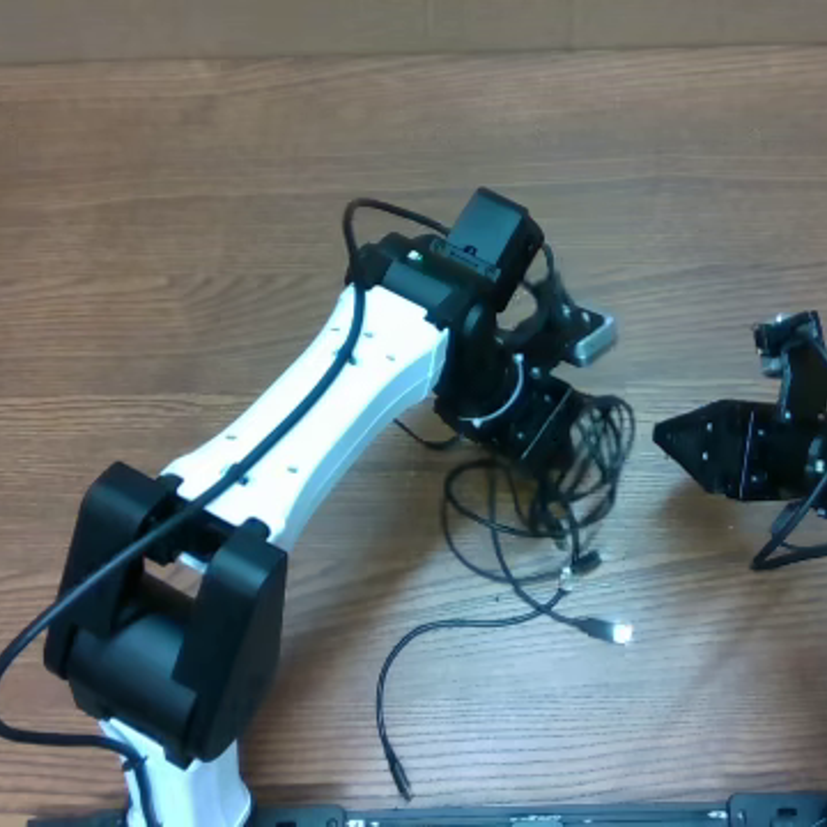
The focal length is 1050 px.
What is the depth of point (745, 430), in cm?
70.0
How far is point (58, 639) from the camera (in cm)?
48.2
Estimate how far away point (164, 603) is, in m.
0.496
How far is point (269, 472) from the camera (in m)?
0.484
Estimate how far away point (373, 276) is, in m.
0.584
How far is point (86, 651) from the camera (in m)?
0.480
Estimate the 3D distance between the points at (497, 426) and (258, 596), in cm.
31.3
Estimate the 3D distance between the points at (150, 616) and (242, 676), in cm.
5.3
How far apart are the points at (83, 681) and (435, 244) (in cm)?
33.2
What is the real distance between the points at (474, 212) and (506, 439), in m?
0.159
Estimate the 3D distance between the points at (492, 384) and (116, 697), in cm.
31.9
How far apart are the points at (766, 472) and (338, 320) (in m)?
0.325
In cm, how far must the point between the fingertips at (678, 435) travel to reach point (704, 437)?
2.1
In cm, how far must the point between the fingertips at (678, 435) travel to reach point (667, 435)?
2.5
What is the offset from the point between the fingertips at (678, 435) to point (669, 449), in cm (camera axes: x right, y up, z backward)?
-1.2, -1.0, 2.5
